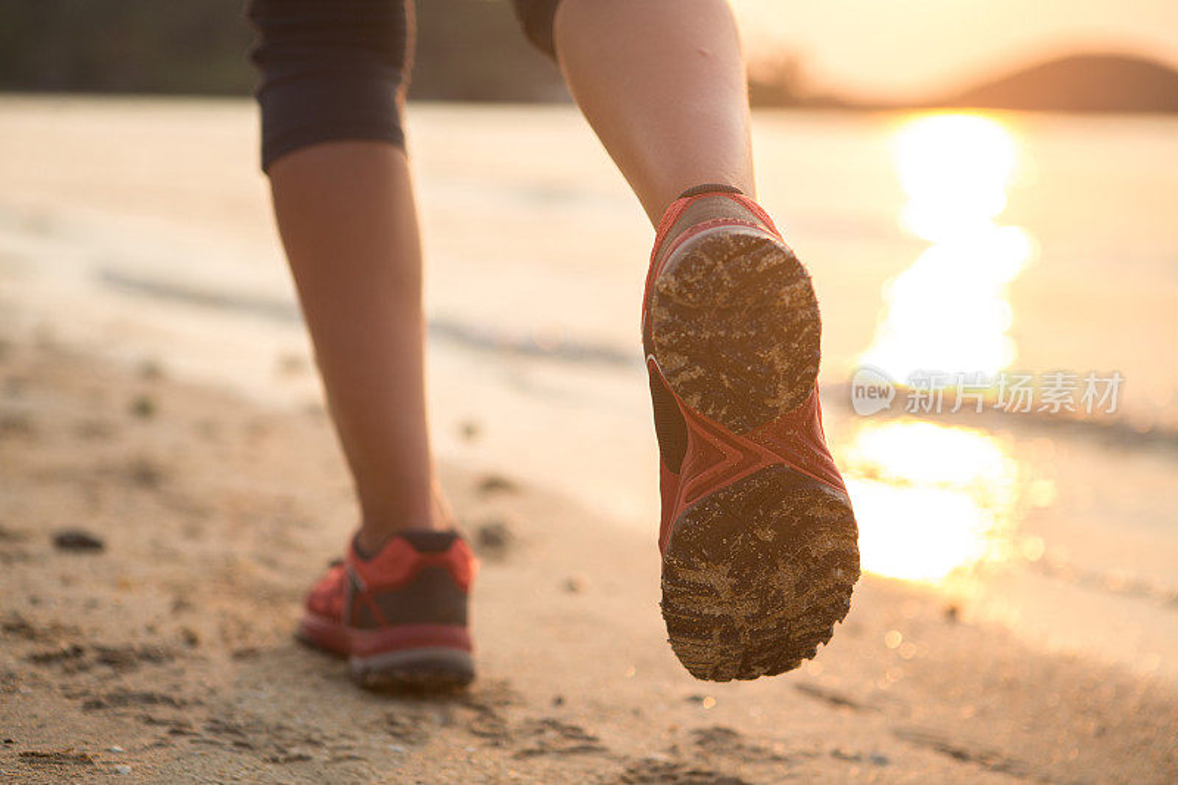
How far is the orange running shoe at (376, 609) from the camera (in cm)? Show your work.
Opposite edges: (296, 631), (470, 631)
Physical size across the view ≈ 10.4 cm
Apparent size = 470 - 296 = 174 px
Focal length ≈ 4020 px
Depth = focal length × physical size / apparent size = 4020 × 10.4 / 174 = 240.3 cm
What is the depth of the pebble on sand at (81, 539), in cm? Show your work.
Opposite edges: (52, 539), (104, 542)
Physical size across the view ≈ 3.4 cm
Apparent size = √((104 - 52)² + (542 - 539)²) = 52 px
Depth = focal length × physical size / apparent size = 4020 × 3.4 / 52 = 262.8 cm
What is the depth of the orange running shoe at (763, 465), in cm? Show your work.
Opposite edges: (729, 188), (763, 678)
Physical size across the view ≈ 25.8 cm
Apparent size = √((763 - 729)² + (678 - 188)²) = 491 px
Depth = focal length × physical size / apparent size = 4020 × 25.8 / 491 = 211.2 cm
